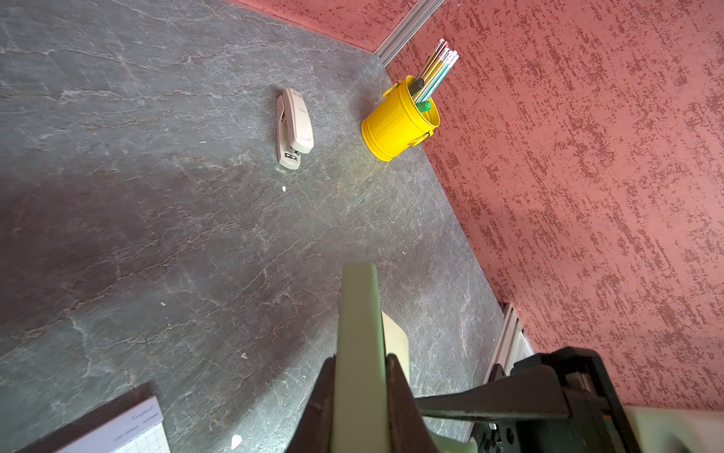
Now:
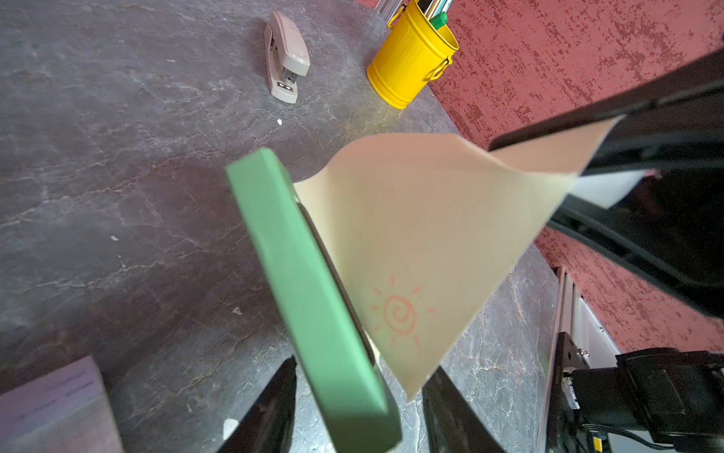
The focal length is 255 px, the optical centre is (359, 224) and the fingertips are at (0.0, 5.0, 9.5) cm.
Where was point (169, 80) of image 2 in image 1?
[201, 161]
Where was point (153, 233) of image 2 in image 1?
[189, 298]
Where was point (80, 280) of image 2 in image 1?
[142, 337]
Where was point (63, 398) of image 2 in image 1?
[141, 425]
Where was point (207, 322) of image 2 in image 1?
[223, 365]
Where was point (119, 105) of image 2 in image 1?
[165, 191]
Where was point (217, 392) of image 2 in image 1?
[228, 416]
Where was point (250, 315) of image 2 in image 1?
[253, 358]
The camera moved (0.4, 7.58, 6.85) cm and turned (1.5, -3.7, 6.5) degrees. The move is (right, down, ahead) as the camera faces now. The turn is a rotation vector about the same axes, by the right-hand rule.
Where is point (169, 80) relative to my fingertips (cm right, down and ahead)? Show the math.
Match in image 1: (201, 161)
Lens distortion: small
With the camera's turn undone = (201, 161) rotated by (-1.5, 3.7, -6.5) degrees = (218, 187)
Shift in y = 187 - 80 = 107 px
Pixels from centre = 187 - 224 = -37 px
Depth = (focal length * move down - pixels from centre * move ahead) / shift = (255 * 7.58 - (-37) * 6.85) / 107 = (1932.9 - (-253.45)) / 107 = 2186.35 / 107 = 20.4 cm
Right of the camera ~ -15.2 cm
Down from the camera ~ -10.8 cm
From the fingertips = (right, down, depth) - fingertips = (-15.2, -10.8, 20.4) - (0.0, 5.0, 9.5) = (-15.2, -15.8, 10.9) cm
Would closing now pinch that exact spot? no
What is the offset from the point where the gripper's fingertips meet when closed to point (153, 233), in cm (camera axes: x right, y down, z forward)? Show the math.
Match in image 1: (189, 298)
Lens distortion: small, but non-square pixels can throw off triangulation
Depth by eye ~ 16.1 cm
Right of the camera = (x - centre x) * depth / focal length = (153 - 359) * 16.1 / 255 = -13.0 cm
Down from the camera = (y - centre y) * depth / focal length = (233 - 224) * 16.1 / 255 = 0.6 cm
From the fingertips = (right, down, depth) - fingertips = (-13.0, 0.6, 16.1) - (0.0, 5.0, 9.5) = (-13.0, -4.4, 6.6) cm
Would closing now pinch that exact spot? no
